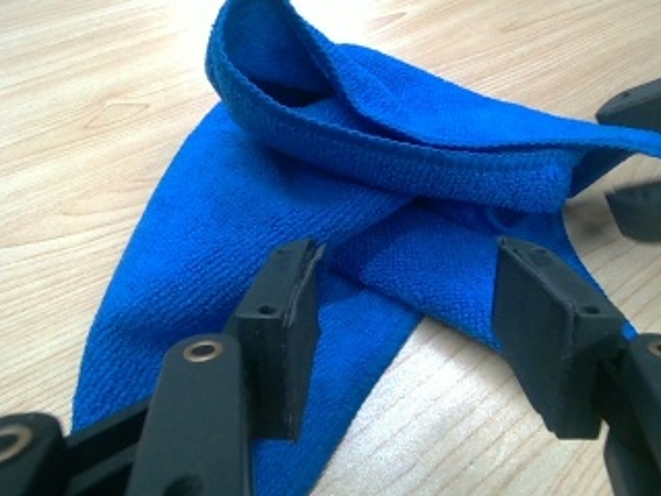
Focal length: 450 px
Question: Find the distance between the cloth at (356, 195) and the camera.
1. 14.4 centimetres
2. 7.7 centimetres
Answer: 1

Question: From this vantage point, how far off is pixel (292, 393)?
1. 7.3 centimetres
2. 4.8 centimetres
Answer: 1

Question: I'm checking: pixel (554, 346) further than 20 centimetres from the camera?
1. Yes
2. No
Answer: 2

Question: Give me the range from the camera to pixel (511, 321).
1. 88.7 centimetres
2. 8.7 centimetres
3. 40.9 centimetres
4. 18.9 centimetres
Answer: 2

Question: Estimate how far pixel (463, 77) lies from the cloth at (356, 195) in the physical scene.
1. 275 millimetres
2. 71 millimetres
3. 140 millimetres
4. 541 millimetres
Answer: 3

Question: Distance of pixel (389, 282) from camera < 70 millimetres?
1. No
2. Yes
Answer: 1

